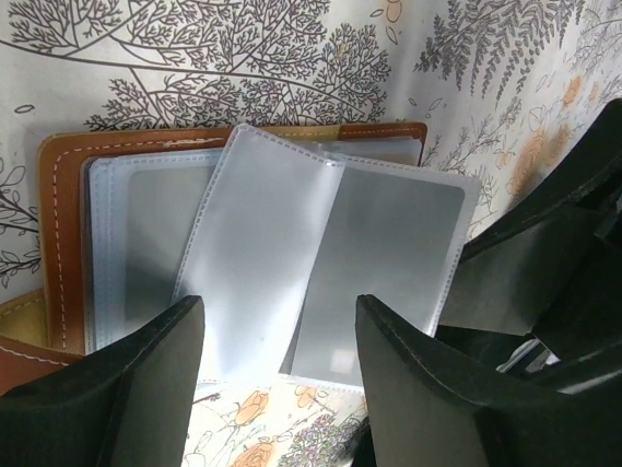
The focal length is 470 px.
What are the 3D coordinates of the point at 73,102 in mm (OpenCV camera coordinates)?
(-55, -30, 106)

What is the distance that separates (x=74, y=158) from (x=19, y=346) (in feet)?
0.150

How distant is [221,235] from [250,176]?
0.065ft

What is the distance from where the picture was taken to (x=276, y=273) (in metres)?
0.161

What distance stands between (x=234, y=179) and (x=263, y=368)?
0.080 meters

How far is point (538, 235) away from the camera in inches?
7.00

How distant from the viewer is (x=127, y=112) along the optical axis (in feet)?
0.380

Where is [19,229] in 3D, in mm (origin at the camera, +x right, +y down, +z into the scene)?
(-70, -1, 108)

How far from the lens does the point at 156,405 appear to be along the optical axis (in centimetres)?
9.4

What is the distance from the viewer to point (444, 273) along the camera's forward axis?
16.9cm

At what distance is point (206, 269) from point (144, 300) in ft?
0.066

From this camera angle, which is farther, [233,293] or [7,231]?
[233,293]

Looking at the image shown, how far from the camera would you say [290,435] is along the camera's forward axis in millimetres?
241

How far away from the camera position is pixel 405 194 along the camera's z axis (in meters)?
0.162

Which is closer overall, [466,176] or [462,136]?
[466,176]

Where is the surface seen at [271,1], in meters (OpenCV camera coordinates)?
(-0.011, -0.066, 0.133)

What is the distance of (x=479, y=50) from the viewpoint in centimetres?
22.0

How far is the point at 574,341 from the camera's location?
0.633 feet

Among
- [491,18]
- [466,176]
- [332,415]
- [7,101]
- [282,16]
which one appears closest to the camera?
[7,101]

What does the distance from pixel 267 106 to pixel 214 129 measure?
2.1 centimetres

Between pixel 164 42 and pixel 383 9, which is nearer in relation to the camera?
pixel 164 42

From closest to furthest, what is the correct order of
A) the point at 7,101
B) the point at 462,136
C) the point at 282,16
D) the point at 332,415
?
the point at 7,101, the point at 282,16, the point at 462,136, the point at 332,415

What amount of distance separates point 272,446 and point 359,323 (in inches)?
4.99
